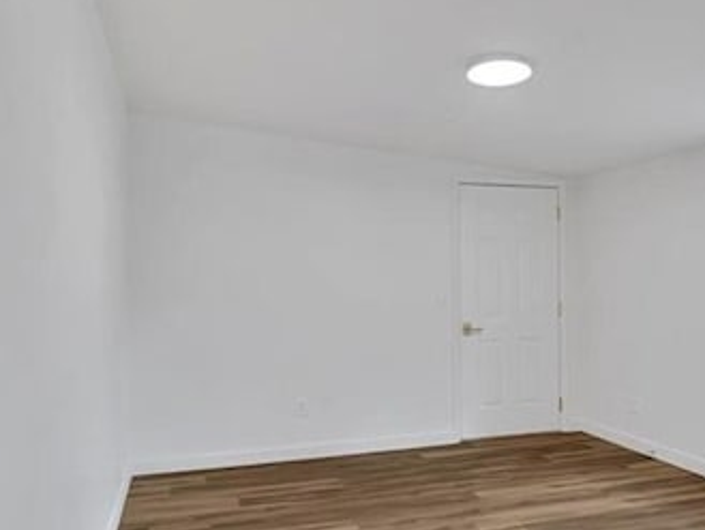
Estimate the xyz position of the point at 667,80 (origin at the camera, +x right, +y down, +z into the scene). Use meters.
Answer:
(1.47, -0.85, 2.82)

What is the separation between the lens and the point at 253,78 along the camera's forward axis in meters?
3.17

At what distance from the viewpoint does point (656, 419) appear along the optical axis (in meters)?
4.11

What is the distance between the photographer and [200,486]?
3.70 metres

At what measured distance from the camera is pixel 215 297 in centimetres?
415

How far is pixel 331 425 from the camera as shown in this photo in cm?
433

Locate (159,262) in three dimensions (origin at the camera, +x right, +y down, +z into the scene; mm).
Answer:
(-1274, -1, 4067)

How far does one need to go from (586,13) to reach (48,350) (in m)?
2.12

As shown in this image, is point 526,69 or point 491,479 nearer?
point 526,69

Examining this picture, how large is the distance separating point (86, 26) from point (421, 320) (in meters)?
3.01

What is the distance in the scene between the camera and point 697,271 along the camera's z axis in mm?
3837

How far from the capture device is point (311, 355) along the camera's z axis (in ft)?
14.2

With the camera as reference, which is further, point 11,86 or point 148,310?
point 148,310

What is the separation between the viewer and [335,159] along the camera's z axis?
4.45m

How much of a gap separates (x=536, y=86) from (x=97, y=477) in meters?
2.71

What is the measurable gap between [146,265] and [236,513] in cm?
173

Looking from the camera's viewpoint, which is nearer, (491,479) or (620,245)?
(491,479)

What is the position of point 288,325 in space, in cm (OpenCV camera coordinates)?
(-45, 44, 428)

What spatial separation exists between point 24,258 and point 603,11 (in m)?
2.06

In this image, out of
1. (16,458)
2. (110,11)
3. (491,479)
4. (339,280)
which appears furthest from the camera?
(339,280)

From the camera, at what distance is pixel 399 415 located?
4.48 metres

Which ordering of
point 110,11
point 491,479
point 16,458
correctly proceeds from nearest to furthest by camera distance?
point 16,458, point 110,11, point 491,479

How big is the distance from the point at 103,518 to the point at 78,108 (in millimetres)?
1835
